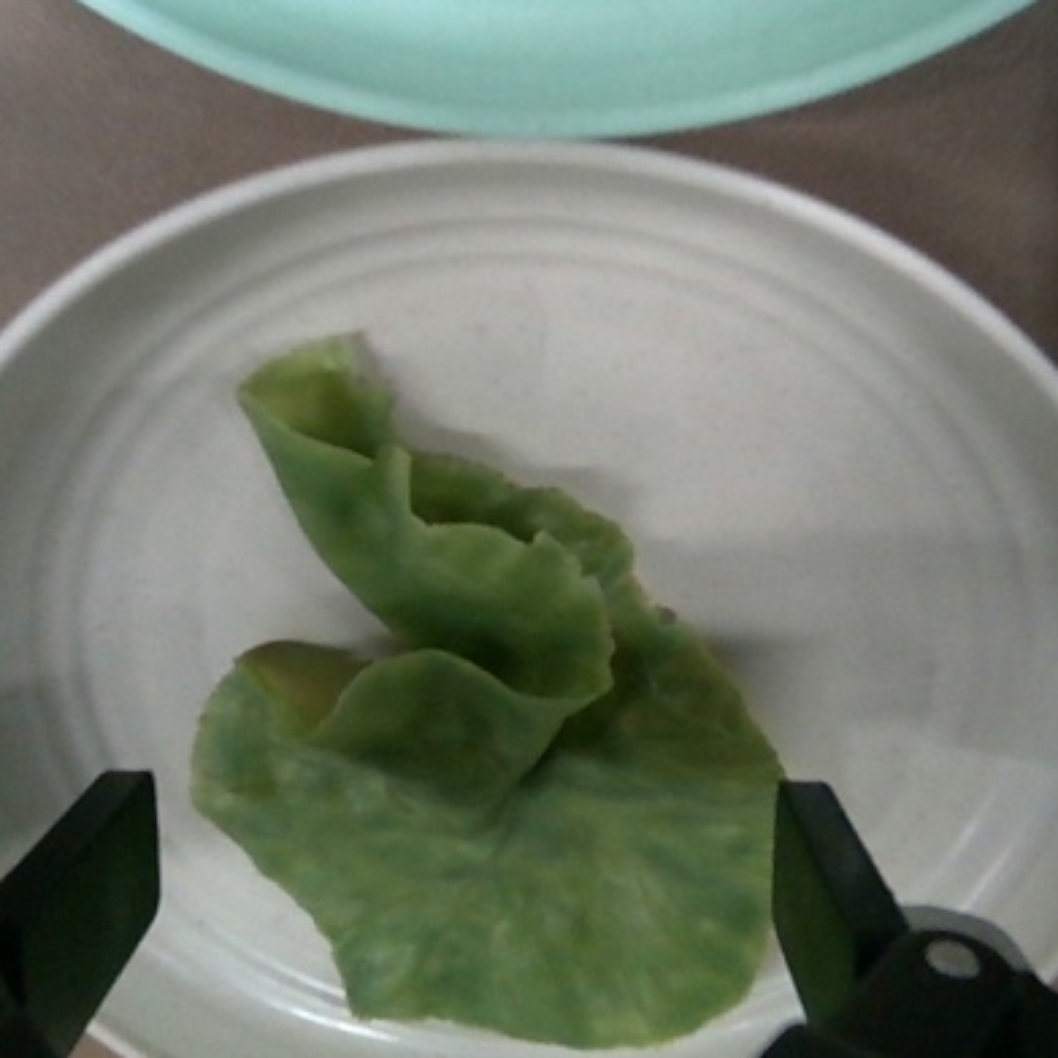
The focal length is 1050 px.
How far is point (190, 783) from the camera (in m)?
0.19
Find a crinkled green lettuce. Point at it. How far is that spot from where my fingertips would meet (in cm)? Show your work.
Where the fingertips would meet: pixel (467, 830), depth ≈ 16.4 cm
Crinkled green lettuce: pixel (515, 813), depth ≈ 18.5 cm
Forward = object depth - fingertip depth = 18.5 - 16.4 = 2.1 cm
Right of the fingertips ≈ 0.7 cm
Down from the fingertips ≈ 0.5 cm
Total distance = sqrt(forward^2 + right^2 + down^2) = sqrt(2.1^2 + 0.7^2 + 0.5^2) = 2.3 cm
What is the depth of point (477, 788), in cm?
17.8
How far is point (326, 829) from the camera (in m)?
0.19
